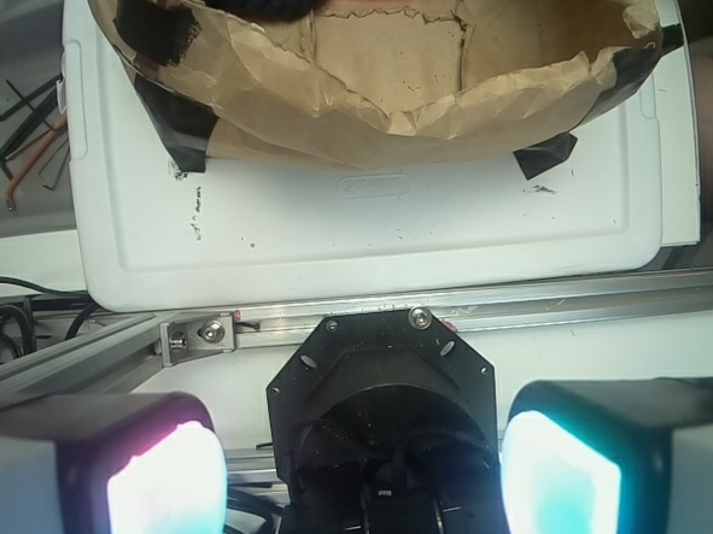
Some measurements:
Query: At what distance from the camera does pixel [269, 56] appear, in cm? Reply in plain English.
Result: The estimated depth of pixel [269, 56] from the camera is 15.3 centimeters.
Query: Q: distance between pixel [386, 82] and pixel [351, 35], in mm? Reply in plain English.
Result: Straight-line distance, pixel [386, 82] to pixel [351, 35]: 41 millimeters.
